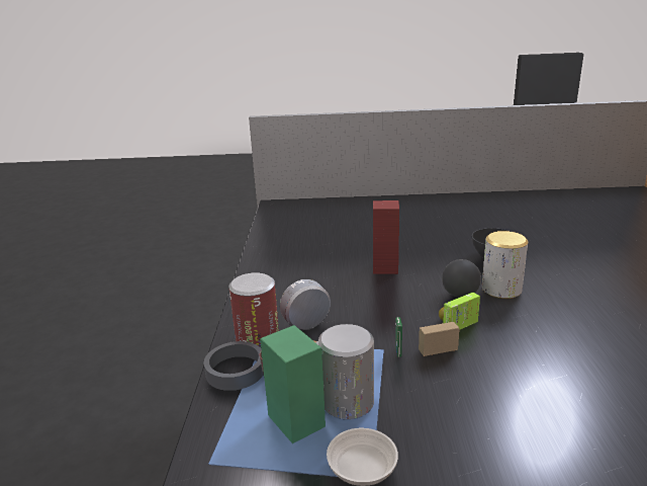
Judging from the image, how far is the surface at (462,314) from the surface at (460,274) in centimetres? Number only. 10
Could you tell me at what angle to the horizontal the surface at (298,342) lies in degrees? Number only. 0
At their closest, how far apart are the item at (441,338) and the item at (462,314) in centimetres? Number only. 3
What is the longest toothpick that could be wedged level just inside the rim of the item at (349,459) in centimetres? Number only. 8
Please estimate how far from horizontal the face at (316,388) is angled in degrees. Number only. 90
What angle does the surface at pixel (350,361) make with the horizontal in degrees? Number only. 89
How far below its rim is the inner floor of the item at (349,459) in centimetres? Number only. 2
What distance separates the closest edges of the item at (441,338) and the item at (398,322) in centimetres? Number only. 3
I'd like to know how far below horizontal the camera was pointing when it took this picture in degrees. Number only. 24
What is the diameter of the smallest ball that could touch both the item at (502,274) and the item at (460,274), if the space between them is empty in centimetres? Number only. 1
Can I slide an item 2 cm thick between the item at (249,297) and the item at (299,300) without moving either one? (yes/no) no
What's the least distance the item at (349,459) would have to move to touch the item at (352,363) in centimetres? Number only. 4
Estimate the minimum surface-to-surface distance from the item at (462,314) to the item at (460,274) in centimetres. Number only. 5
